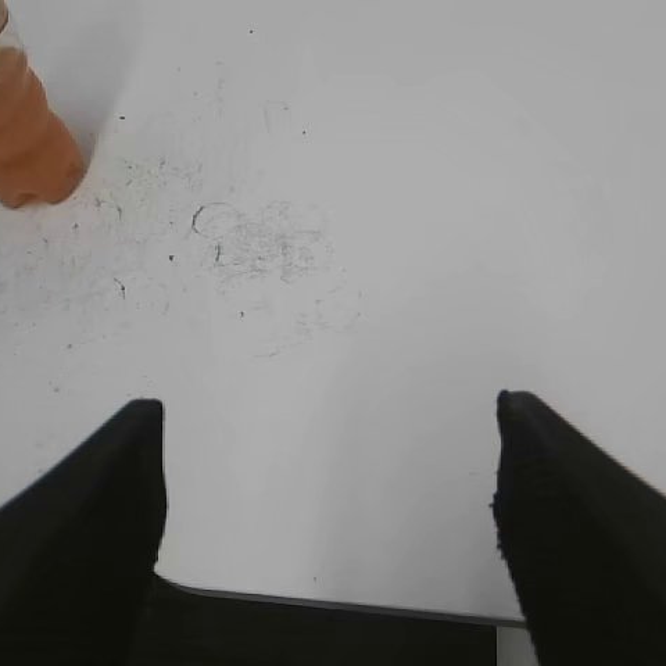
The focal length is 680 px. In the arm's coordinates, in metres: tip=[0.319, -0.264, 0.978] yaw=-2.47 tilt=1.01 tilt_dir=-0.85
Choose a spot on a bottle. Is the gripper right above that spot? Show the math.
Bottle: at (3, 117)
Where the gripper would land: (358, 634)
Error right in the image ≈ -0.185 m
Error up in the image ≈ 0.251 m
Image right, in the arm's axes = (cos(yaw), sin(yaw)) = (cos(-2.47), sin(-2.47)) = (-0.783, -0.622)
Image up, in the arm's axes = (-sin(yaw), cos(yaw)) = (0.622, -0.783)
Move = error right * image right + error up * image up = -0.185 * (-0.783, -0.622) + 0.251 * (0.622, -0.783) = (0.301, -0.081) m
New position = tip + move = (0.319, -0.264) + (0.301, -0.081) = (0.620, -0.345) m
Distance to move = sqrt(0.301^2 + (-0.081)^2) = 0.312 m
Lined up (within 0.02 m)? 0.312 >= 0.02, so no
